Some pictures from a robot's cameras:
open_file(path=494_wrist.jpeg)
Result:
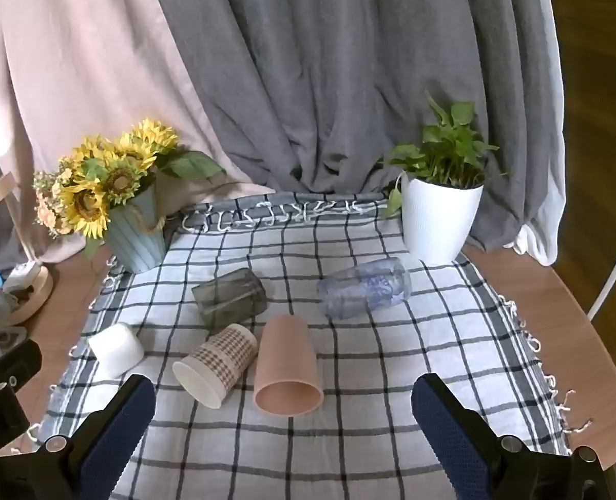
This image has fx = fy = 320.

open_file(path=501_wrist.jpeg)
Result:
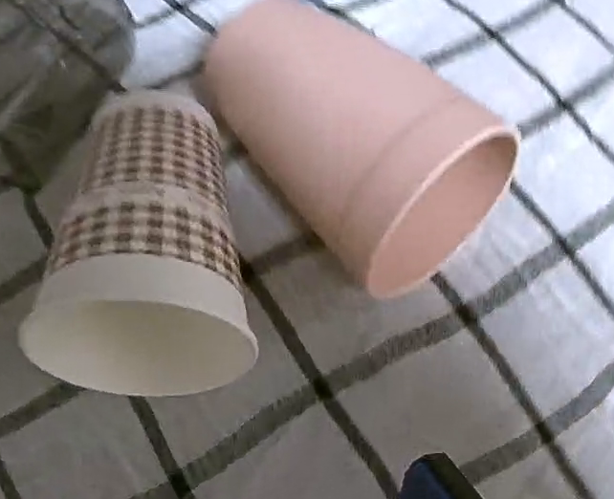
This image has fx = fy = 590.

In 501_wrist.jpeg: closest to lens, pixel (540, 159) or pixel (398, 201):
pixel (398, 201)
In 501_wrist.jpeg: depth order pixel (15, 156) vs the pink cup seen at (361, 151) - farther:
pixel (15, 156)
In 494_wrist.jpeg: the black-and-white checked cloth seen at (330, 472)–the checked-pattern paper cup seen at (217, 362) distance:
172 mm
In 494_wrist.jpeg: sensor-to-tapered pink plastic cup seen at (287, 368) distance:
301 mm
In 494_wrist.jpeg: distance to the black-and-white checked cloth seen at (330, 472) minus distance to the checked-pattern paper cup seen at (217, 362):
-56 mm
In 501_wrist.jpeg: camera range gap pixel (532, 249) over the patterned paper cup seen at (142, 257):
74 mm
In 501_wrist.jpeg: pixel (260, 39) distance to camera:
201 mm
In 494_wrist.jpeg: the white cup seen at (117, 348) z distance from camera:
349 mm
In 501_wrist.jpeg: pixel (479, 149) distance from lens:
204 mm
